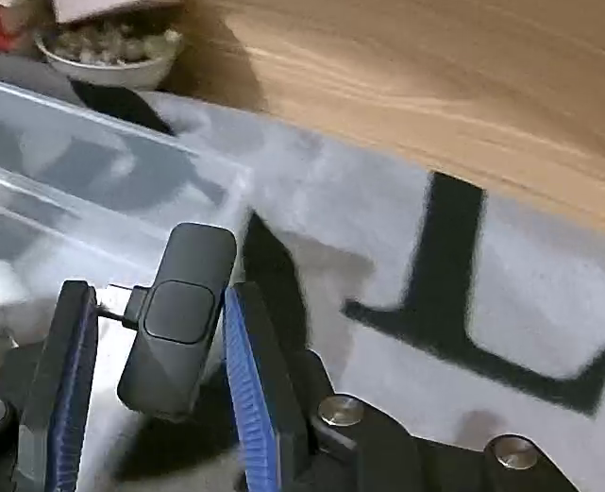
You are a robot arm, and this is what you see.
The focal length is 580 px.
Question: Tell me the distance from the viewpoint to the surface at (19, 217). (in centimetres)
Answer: 29.9 centimetres

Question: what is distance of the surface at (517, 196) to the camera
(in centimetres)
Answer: 46.2 centimetres

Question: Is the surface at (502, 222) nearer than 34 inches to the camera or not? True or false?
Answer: true

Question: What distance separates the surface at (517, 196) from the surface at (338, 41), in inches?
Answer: 7.6 inches

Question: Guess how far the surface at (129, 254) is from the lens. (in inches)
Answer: 11.9 inches

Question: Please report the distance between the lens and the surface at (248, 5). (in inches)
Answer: 16.4 inches

